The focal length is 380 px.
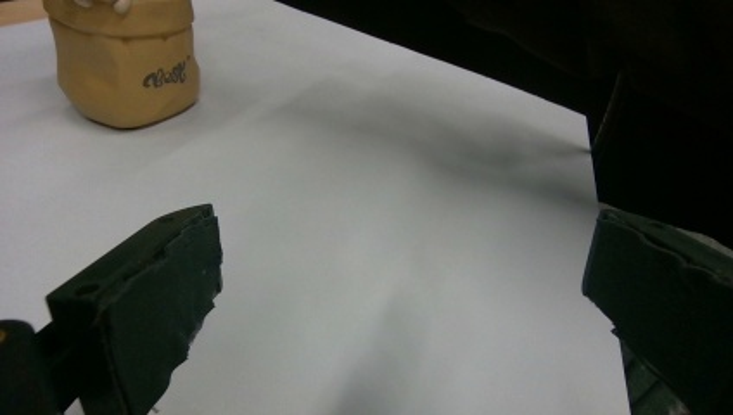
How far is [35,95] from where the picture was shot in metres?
0.252

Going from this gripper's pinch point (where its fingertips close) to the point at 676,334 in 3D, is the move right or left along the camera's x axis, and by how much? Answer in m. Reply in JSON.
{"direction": "right", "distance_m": 0.047}

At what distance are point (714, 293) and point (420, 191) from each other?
20.7 centimetres

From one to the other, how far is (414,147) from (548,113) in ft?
0.697

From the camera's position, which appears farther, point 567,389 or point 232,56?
point 232,56

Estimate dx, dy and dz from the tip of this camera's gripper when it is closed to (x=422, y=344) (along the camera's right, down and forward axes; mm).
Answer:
(17, 58, 65)

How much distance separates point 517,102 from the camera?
42.5cm

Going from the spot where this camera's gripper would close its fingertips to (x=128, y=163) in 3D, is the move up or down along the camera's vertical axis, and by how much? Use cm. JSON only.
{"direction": "up", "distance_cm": 3.4}

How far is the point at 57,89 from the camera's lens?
0.864 ft

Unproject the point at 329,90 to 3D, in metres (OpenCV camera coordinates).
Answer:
(-0.035, -0.109, 0.348)

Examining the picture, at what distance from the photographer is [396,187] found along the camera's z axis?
26.3 centimetres

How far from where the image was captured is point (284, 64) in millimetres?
368

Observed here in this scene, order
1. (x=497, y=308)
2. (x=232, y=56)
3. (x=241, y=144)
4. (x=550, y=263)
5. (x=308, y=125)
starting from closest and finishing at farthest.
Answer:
(x=497, y=308)
(x=550, y=263)
(x=241, y=144)
(x=308, y=125)
(x=232, y=56)

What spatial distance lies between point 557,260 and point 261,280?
0.610 feet

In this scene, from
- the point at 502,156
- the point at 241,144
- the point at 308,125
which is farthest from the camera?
the point at 502,156

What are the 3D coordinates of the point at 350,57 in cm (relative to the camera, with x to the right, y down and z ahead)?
(-1.8, -16.6, 41.5)

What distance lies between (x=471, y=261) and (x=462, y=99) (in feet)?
0.753

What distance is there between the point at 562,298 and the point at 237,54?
34.6 centimetres

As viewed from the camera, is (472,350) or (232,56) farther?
(232,56)

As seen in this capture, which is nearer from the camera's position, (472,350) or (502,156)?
(472,350)

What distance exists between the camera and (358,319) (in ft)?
0.594

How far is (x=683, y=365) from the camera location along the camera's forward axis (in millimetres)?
67

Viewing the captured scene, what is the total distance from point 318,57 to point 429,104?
0.423ft

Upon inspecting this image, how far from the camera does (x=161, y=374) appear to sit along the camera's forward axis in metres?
0.067

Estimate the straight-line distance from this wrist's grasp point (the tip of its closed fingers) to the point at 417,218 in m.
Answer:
0.132

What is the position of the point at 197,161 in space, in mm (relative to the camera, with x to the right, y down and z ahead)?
(-108, -30, 239)

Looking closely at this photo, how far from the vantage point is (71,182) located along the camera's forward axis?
204mm
